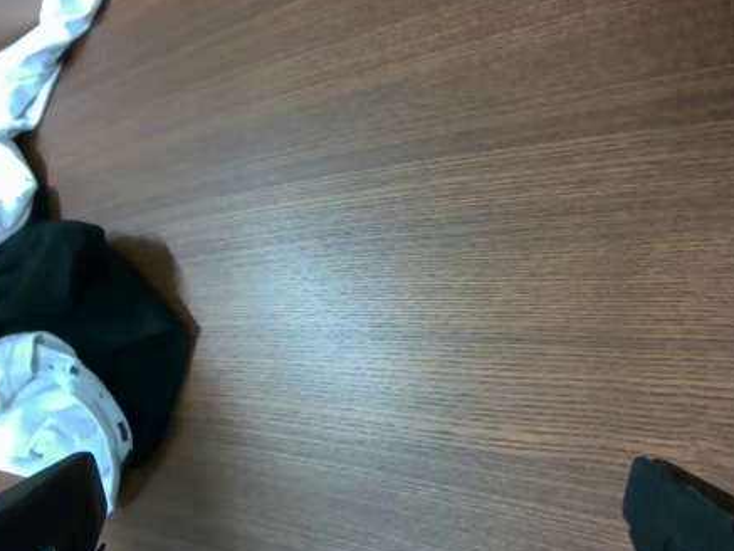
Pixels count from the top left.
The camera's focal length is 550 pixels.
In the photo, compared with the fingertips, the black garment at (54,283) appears higher.
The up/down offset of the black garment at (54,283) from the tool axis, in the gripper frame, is 8.6 cm down.
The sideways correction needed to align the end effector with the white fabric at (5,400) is 24.8 cm to the left.
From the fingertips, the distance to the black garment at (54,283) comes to 36.3 cm.
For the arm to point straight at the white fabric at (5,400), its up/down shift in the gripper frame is 15.0 cm down.
